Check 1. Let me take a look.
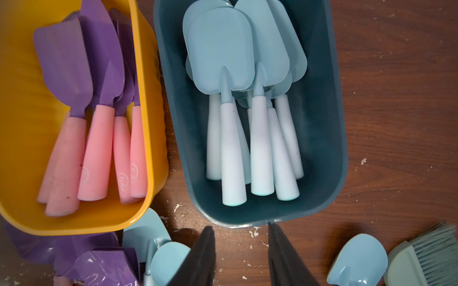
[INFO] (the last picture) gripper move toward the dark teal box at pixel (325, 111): Right: 11 cm; up: 4 cm; forward: 12 cm
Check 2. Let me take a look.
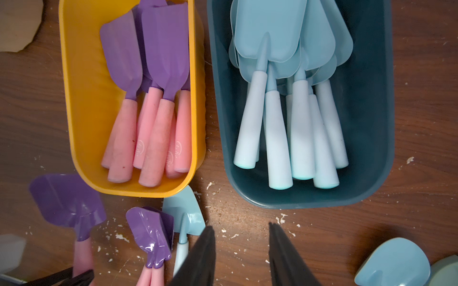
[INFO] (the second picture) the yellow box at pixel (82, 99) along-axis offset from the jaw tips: 15 cm
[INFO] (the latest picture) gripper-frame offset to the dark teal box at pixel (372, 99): Right: 15 cm; up: 5 cm; forward: 11 cm
